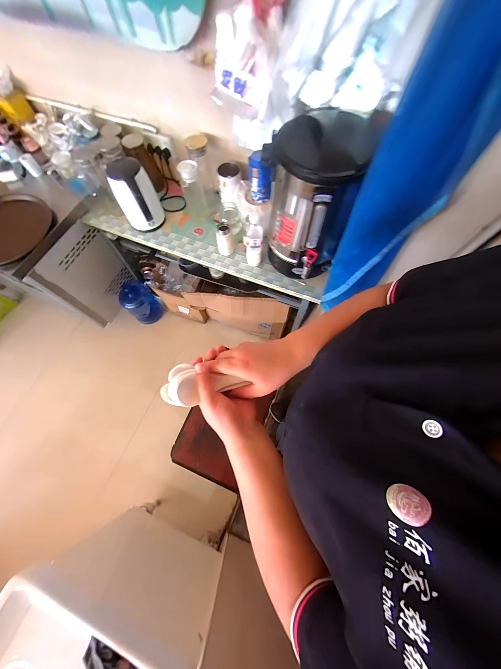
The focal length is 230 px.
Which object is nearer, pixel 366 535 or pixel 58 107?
pixel 366 535

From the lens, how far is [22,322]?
1836 millimetres

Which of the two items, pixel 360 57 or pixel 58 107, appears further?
pixel 58 107

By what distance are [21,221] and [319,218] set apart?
50.18 inches

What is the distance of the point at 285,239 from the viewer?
78.9 centimetres

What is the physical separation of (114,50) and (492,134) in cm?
111.0

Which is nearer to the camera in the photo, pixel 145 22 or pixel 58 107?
pixel 145 22

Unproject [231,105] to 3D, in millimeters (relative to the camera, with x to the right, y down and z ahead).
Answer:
(-60, -712, 714)

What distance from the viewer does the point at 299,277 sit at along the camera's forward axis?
94.1cm

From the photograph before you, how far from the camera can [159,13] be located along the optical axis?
0.615 m

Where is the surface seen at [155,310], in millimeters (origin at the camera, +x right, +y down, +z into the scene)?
(-714, -181, 1723)

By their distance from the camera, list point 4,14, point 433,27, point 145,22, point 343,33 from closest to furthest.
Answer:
1. point 433,27
2. point 343,33
3. point 145,22
4. point 4,14

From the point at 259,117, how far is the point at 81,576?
4.839ft

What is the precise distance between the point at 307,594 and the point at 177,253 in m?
1.105

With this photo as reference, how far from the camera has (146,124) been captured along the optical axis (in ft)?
3.287

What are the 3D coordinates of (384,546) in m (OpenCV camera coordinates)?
(0.085, 0.134, 0.146)

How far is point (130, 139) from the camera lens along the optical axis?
1.022 meters

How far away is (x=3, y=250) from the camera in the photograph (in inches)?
39.44

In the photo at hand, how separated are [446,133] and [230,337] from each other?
157.4 centimetres

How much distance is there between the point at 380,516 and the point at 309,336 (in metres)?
0.212

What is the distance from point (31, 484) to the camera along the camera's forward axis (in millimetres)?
1603

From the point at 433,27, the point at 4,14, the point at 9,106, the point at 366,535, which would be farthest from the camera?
the point at 9,106

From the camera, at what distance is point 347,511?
0.555ft
